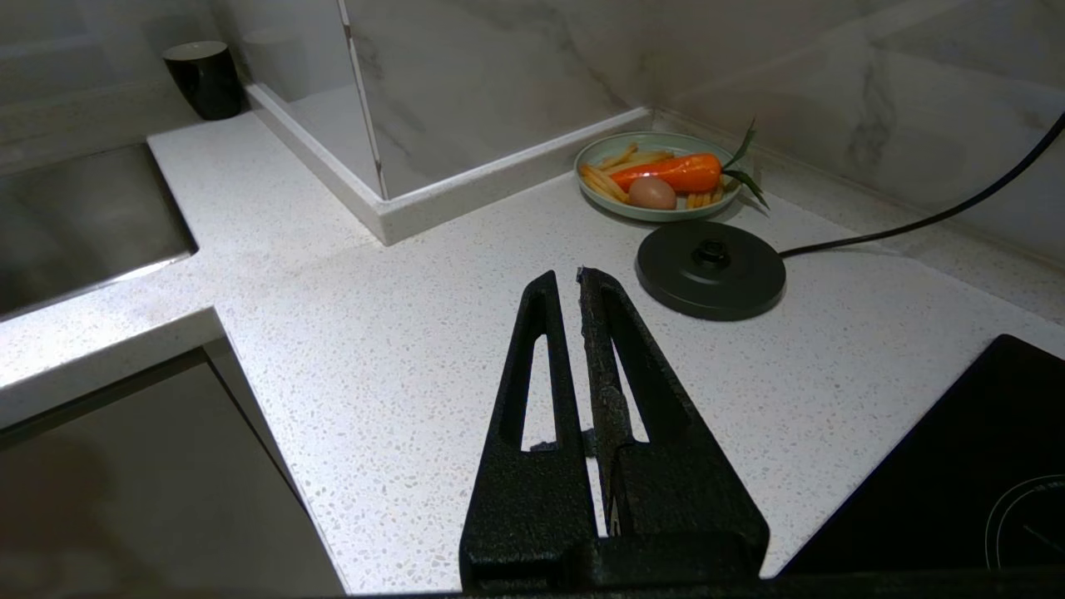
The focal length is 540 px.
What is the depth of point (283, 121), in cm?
73.3
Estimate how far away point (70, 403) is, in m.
0.488
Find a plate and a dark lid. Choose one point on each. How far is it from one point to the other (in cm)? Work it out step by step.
Plate: pixel (645, 140), depth ≈ 69.5 cm
Dark lid: pixel (708, 267), depth ≈ 50.4 cm
Offset across the image ≈ 17.9 cm
Depth offset = 69.5 - 50.4 = 19.1 cm
Total distance = √(offset across the image² + depth offset²) = √(17.9² + 19.1²) = 26.2 cm
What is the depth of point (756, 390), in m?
0.418
